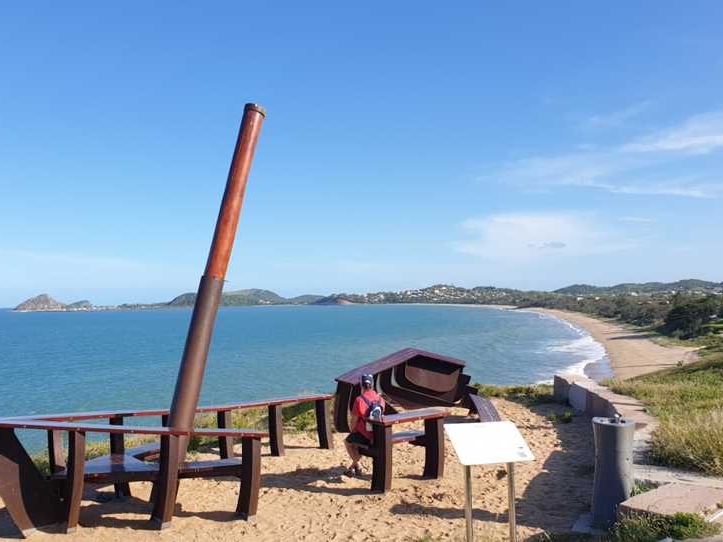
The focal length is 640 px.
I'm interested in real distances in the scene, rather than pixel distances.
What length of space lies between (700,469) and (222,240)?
4790 mm

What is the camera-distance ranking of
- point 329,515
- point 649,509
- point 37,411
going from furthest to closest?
point 37,411
point 329,515
point 649,509

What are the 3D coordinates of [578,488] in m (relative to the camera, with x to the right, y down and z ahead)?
(2.11, 2.12, 6.29)

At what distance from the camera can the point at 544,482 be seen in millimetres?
6546

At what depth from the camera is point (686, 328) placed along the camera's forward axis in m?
55.8

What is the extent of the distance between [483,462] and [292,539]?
195 cm

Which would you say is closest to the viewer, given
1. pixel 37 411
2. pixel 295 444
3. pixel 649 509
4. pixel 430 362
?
pixel 649 509

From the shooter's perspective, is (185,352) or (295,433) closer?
(185,352)

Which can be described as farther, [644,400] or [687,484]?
[644,400]

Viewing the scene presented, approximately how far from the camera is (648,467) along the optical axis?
599cm

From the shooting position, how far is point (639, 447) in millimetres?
6817

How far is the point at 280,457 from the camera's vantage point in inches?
309

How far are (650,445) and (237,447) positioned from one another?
16.8ft

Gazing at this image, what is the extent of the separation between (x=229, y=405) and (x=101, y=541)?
2.82 metres

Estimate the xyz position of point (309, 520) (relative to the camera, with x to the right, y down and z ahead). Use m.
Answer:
(-0.45, 2.17, 5.52)

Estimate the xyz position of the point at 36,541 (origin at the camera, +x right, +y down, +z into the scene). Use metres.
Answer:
(-2.57, 2.14, 4.95)

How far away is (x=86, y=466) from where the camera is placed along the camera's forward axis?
540 centimetres

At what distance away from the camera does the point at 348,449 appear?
6.88 metres

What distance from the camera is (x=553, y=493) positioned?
6.16 meters

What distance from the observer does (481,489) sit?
20.9 feet

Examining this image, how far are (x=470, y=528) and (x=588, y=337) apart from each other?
64.3 metres

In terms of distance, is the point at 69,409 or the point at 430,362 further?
the point at 69,409

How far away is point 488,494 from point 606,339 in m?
57.4
